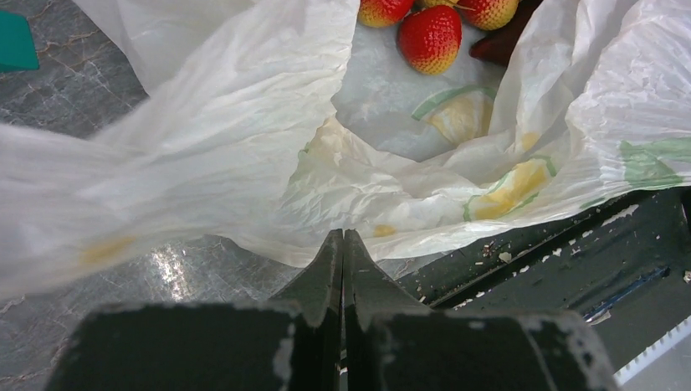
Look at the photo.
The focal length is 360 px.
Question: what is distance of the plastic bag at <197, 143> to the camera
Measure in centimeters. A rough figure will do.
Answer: 14 centimeters or so.

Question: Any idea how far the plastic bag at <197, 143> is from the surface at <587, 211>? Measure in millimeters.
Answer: roughly 293 millimeters

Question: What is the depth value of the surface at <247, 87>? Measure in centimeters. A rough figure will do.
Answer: Somewhere near 14 centimeters.

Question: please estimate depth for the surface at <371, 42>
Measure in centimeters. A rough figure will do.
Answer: Approximately 23 centimeters.

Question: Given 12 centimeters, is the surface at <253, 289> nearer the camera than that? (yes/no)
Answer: no

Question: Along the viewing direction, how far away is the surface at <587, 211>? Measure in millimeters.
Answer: About 287 millimeters from the camera.

